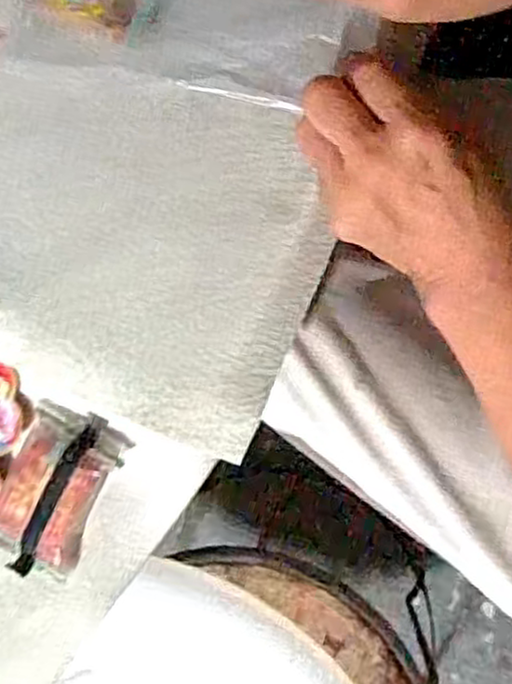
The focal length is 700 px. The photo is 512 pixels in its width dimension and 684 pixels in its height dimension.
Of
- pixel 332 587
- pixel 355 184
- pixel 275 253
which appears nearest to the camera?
pixel 355 184

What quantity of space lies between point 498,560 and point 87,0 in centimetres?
36.9

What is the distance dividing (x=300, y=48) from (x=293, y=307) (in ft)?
0.43

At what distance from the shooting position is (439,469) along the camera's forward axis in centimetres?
39.3

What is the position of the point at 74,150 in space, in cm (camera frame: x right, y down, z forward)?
(-9.0, -10.0, 36.0)

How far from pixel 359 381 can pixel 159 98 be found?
0.19m

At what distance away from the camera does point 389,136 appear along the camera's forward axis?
0.28m

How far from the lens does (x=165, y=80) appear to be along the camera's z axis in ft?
1.14

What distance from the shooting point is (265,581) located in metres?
0.52

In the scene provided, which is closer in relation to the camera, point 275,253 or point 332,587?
point 275,253

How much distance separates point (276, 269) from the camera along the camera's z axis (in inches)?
13.40

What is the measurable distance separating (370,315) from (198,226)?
11.6cm

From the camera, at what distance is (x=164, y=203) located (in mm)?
352

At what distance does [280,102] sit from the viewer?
33.7 centimetres

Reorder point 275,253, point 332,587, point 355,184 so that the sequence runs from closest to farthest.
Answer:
point 355,184, point 275,253, point 332,587

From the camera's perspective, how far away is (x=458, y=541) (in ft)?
1.34

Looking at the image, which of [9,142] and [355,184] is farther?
[9,142]

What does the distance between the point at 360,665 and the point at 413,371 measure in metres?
0.23

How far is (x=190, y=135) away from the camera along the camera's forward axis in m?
0.35

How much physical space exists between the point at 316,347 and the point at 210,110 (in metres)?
0.14

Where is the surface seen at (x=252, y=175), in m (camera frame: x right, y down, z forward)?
(-0.001, -0.085, 0.344)

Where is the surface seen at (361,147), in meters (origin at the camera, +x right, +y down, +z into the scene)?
(0.045, -0.084, 0.284)
